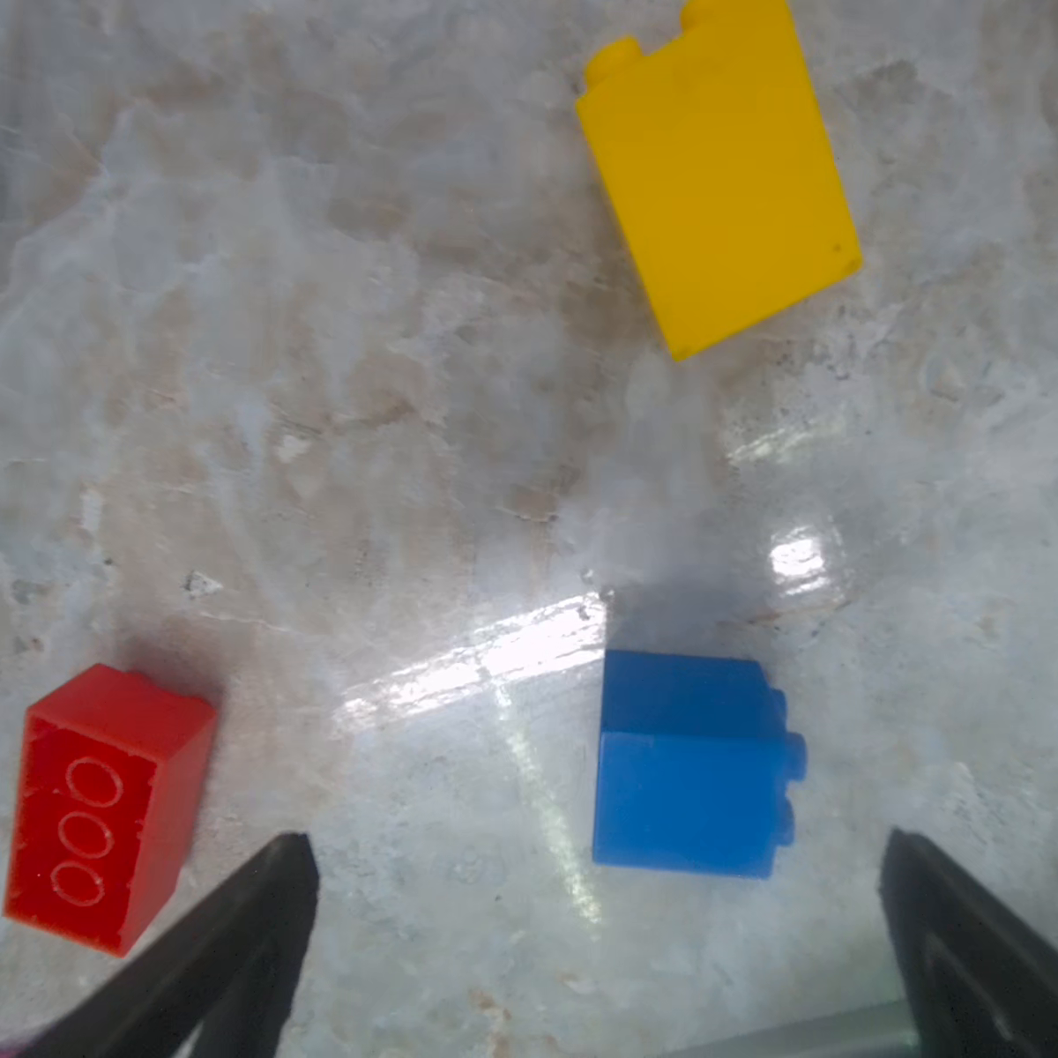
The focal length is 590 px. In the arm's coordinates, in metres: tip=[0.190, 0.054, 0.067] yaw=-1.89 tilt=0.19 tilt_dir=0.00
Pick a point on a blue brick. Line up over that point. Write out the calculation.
Blue brick: at (690, 770)
Spot straight below the gripper: (601, 759)
Offset right in the picture ≈ 0.017 m
Offset up in the picture ≈ -0.002 m
Picture right, in the arm's axes = (cos(yaw), sin(yaw)) = (cos(-1.89), sin(-1.89)) = (-0.314, -0.949)
Picture up, in the arm's axes = (-sin(yaw), cos(yaw)) = (0.949, -0.314)
Move = offset right × picture right + offset up × picture up = 0.017 × (-0.314, -0.949) + (-0.002) × (0.949, -0.314) = (-0.007, -0.016) m
Target = tip + move = (0.190, 0.054) + (-0.007, -0.016) = (0.183, 0.038) m
Length of the move = √((-0.007)² + (-0.016)²) = 0.017 m
Lined up to begin with (within 0.02 m)? 0.017 < 0.02, so yes
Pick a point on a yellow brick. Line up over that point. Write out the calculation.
Yellow brick: at (717, 175)
Spot straight below the gripper: (601, 759)
Offset right in the picture ≈ 0.017 m
Offset up in the picture ≈ 0.097 m
Picture right, in the arm's axes = (cos(yaw), sin(yaw)) = (cos(-1.89), sin(-1.89)) = (-0.314, -0.949)
Picture up, in the arm's axes = (-sin(yaw), cos(yaw)) = (0.949, -0.314)
Move = offset right × picture right + offset up × picture up = 0.017 × (-0.314, -0.949) + 0.097 × (0.949, -0.314) = (0.087, -0.047) m
Target = tip + move = (0.190, 0.054) + (0.087, -0.047) = (0.277, 0.007) m
Length of the move = √(0.087² + (-0.047)²) = 0.099 m
Lined up to begin with (within 0.02 m)? 0.099 ≥ 0.02, so no
